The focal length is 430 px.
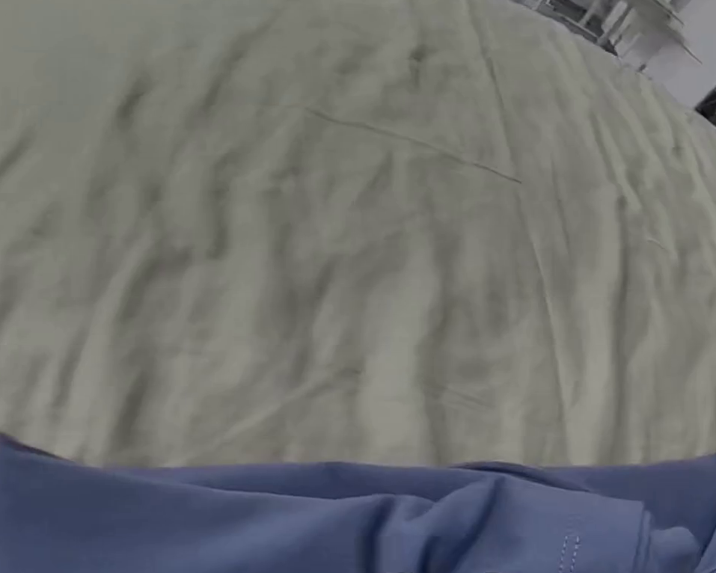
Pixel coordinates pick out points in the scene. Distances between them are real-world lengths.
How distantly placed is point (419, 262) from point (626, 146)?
0.383 meters

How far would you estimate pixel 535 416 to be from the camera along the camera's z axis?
169 mm

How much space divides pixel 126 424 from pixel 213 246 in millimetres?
82

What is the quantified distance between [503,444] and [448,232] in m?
0.116

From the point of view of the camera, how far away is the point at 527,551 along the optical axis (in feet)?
0.319

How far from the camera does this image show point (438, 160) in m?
0.265

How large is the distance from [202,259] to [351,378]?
0.081 m

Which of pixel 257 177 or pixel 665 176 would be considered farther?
pixel 665 176

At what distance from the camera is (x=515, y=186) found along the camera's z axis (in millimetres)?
274

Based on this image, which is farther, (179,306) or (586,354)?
(586,354)

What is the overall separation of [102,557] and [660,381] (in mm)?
281

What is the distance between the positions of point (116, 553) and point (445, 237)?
0.648ft

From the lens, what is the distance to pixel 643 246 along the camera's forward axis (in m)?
0.294

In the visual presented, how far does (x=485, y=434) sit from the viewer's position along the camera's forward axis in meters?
0.158

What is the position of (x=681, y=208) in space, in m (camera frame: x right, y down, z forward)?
(0.349, -0.111, 0.383)

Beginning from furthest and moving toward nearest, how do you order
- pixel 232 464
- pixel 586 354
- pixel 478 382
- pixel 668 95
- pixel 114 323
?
1. pixel 668 95
2. pixel 586 354
3. pixel 478 382
4. pixel 114 323
5. pixel 232 464

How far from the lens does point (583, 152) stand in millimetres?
357

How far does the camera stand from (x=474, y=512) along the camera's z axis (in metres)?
0.101

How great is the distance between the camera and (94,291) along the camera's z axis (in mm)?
155

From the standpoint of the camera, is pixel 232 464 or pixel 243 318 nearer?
pixel 232 464

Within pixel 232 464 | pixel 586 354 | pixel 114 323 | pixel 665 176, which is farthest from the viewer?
pixel 665 176

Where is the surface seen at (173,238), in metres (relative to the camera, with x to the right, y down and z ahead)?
(-0.080, -0.024, 0.179)

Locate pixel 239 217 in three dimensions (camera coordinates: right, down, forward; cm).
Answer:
(-5.5, -3.3, 19.5)
